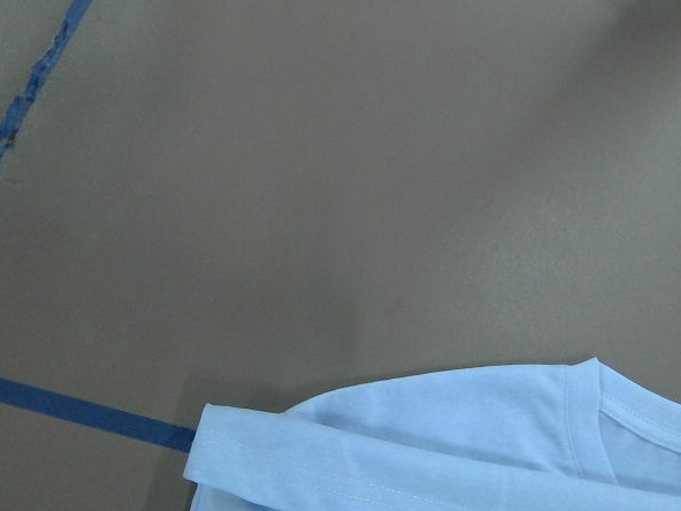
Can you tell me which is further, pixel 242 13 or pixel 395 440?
pixel 242 13

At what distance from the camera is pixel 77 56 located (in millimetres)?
305

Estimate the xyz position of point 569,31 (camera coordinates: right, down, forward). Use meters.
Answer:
(0.155, -0.152, 0.358)

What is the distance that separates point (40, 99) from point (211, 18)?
0.355ft

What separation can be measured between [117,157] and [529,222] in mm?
230

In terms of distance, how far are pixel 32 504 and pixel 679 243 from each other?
0.36 meters

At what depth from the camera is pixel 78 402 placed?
0.24 m

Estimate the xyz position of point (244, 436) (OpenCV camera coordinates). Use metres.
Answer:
(-0.042, 0.078, 0.233)

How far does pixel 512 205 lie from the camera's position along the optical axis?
12.07 inches

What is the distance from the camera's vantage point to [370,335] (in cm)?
27.1

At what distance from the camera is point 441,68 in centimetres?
33.4

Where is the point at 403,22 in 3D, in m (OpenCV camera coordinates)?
(0.040, -0.150, 0.343)

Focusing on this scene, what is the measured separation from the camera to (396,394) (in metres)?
0.26

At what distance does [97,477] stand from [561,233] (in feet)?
0.87

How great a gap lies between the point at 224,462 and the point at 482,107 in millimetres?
246

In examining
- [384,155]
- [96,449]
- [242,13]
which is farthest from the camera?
[242,13]

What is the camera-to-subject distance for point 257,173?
0.963 feet

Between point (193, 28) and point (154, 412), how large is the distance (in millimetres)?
221

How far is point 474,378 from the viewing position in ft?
0.87

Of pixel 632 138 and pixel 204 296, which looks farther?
pixel 632 138

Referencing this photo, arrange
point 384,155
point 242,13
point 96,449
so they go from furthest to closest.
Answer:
point 242,13
point 384,155
point 96,449

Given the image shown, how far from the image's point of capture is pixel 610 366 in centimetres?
28.1

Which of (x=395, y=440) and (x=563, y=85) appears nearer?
(x=395, y=440)
